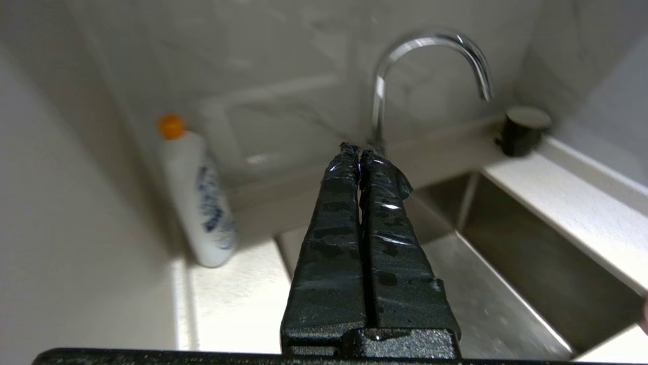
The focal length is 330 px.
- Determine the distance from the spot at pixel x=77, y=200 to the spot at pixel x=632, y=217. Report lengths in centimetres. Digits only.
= 86.0
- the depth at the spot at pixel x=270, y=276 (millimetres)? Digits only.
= 543
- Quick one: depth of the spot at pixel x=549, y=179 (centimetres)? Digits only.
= 69.5
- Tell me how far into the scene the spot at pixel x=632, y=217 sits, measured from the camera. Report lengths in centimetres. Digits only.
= 60.2
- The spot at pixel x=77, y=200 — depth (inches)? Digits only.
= 12.4
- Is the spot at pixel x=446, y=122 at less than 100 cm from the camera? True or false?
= true
